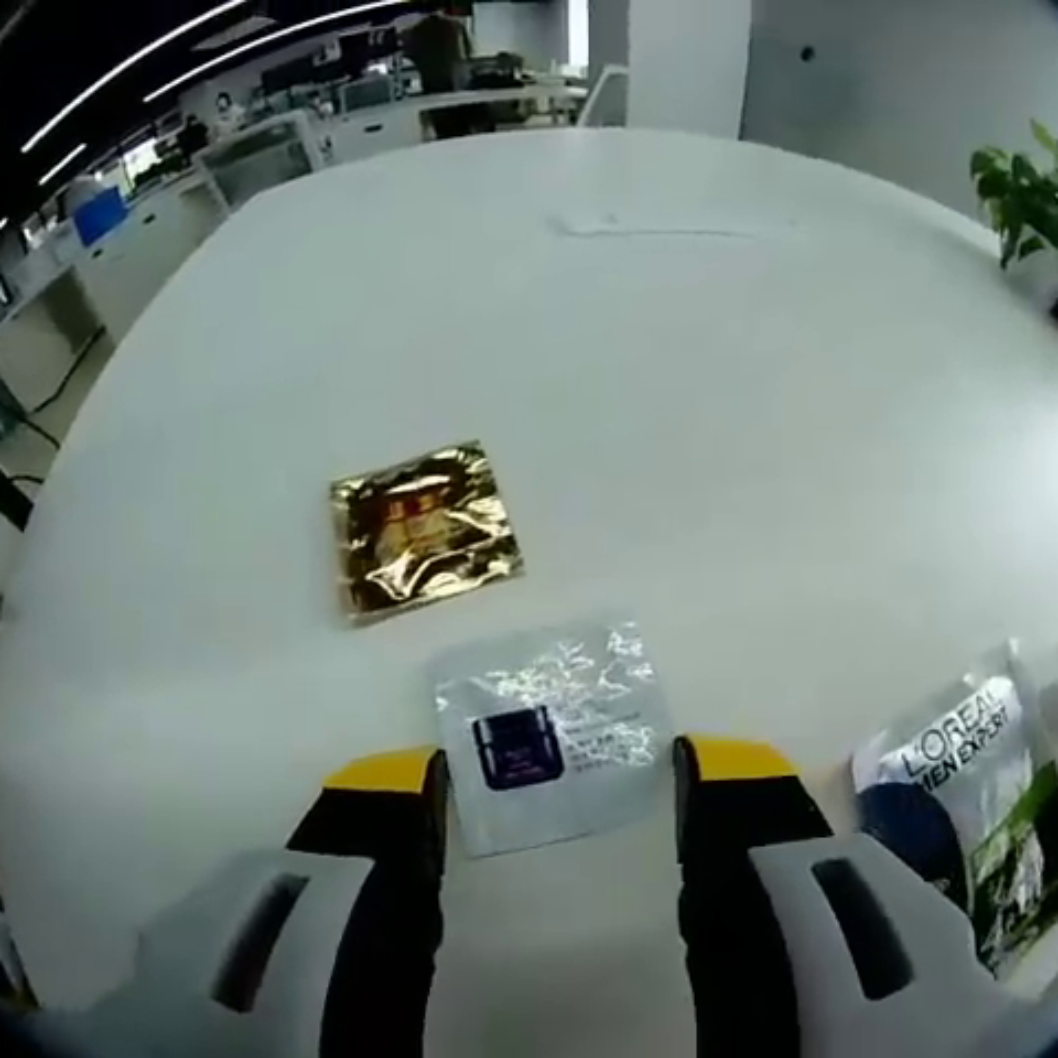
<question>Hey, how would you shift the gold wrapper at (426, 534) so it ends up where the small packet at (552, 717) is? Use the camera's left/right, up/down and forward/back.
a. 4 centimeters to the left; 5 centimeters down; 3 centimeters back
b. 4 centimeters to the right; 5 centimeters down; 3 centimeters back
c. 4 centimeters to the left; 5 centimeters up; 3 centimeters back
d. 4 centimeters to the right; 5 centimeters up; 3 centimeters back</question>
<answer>b.</answer>
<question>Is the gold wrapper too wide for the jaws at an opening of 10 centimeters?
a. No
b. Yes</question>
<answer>a.</answer>
